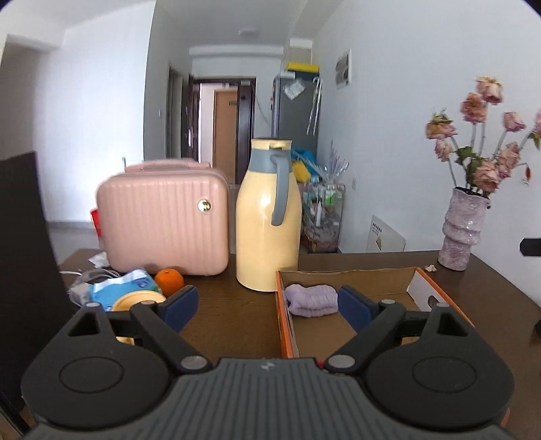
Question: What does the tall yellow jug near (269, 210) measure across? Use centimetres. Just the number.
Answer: 13.1

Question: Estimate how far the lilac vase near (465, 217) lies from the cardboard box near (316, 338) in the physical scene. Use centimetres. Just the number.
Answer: 54.9

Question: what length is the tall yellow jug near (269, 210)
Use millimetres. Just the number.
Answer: 308

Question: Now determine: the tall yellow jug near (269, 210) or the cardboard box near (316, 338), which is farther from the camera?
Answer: tall yellow jug

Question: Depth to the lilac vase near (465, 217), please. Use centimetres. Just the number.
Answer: 56.4

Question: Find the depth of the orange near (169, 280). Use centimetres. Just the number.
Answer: 47.7

